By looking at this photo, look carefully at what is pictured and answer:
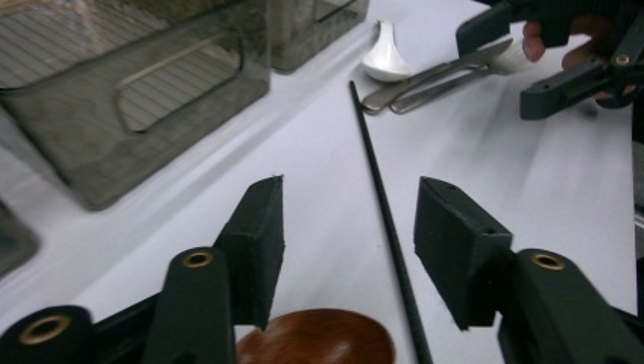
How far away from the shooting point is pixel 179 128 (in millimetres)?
193

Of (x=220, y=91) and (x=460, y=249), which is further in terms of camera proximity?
(x=220, y=91)

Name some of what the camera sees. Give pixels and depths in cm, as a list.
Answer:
- brown wooden spoon (315, 337): 13.6 cm

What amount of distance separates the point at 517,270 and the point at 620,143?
0.283 m

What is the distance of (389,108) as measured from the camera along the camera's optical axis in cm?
25.8

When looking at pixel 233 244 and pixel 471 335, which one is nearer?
pixel 233 244

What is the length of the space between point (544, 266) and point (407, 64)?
0.271m

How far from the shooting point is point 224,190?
0.193 meters

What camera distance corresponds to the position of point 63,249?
0.161 meters

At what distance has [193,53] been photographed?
275mm

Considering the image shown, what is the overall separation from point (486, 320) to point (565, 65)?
24.3 centimetres

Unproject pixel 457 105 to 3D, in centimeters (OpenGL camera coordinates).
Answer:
(11.2, 6.3, -27.0)

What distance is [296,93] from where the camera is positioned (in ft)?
0.849

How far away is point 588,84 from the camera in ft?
0.583

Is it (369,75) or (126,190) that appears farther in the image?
(369,75)

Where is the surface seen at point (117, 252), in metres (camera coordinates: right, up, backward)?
(-0.102, -0.035, -0.163)

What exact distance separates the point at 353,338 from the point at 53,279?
139 mm

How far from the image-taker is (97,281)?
153 millimetres
